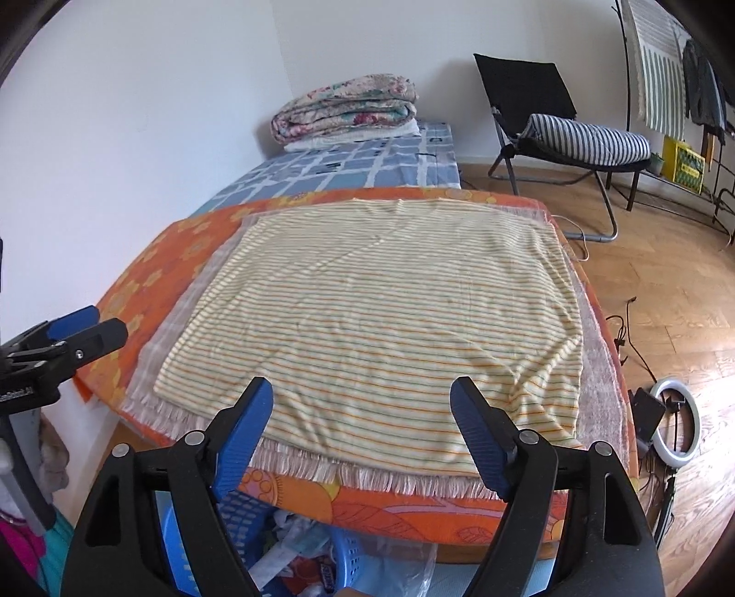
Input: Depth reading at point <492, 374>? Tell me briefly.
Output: Somewhere near 24.8 cm.
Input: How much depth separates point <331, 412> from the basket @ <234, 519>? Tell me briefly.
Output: Estimated 7.2 cm.
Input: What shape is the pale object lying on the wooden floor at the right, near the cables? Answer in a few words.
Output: A round ring
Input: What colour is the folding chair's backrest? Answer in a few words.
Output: Black
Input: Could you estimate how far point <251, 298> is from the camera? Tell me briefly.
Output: Roughly 38.8 cm.
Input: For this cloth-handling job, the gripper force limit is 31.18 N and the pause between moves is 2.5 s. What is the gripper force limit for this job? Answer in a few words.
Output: 31.18 N
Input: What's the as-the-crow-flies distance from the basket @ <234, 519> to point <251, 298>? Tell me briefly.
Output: I get 36.4 cm.
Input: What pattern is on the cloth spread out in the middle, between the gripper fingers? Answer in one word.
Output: Striped
